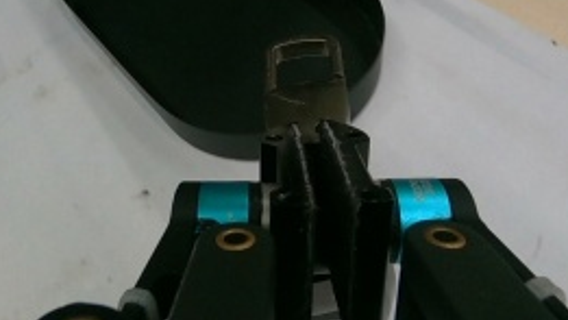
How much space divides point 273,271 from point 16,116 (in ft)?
1.048

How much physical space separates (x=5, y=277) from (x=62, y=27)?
20.2 centimetres

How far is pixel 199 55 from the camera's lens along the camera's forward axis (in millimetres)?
323

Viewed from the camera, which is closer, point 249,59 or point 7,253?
point 7,253

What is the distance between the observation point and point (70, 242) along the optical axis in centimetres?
26.4

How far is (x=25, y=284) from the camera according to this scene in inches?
10.05

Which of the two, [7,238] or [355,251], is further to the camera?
[7,238]

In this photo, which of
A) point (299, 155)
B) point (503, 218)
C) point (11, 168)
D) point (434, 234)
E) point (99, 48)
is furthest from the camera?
point (99, 48)

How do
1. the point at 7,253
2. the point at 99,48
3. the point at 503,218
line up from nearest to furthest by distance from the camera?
the point at 503,218
the point at 7,253
the point at 99,48

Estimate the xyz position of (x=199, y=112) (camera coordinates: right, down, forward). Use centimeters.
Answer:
(-5.4, -3.1, 29.9)

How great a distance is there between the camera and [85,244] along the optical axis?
0.861 feet

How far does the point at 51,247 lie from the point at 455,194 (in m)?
0.247

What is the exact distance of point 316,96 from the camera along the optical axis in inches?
5.42

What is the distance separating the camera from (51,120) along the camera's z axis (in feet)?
1.030

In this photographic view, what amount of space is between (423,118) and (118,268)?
18.9 centimetres

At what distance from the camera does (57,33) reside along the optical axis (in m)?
0.360

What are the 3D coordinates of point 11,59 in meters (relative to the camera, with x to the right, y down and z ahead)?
(-0.211, -0.077, 0.353)

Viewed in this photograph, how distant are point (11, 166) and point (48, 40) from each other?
0.115 meters

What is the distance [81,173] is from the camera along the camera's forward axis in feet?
0.947

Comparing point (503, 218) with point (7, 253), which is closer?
point (503, 218)

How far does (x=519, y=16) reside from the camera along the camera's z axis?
329 mm

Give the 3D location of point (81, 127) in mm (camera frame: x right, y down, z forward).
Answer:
(-135, -22, 307)

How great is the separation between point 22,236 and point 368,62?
23.2cm
